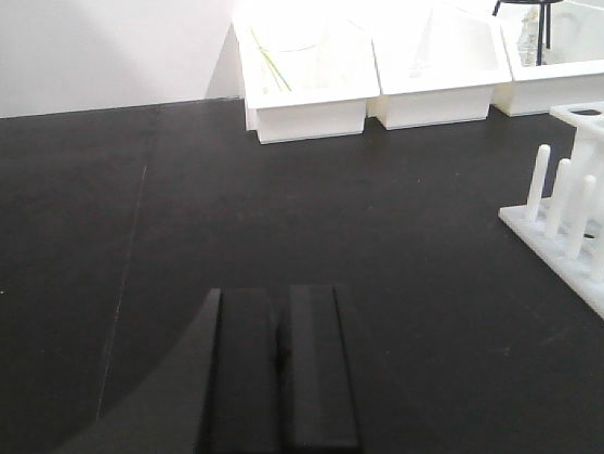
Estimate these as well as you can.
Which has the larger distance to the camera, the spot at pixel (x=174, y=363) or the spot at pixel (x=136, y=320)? the spot at pixel (x=136, y=320)
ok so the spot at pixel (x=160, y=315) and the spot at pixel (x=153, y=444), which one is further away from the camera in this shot the spot at pixel (x=160, y=315)
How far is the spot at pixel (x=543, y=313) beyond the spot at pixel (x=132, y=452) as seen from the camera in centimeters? about 30.7 centimetres
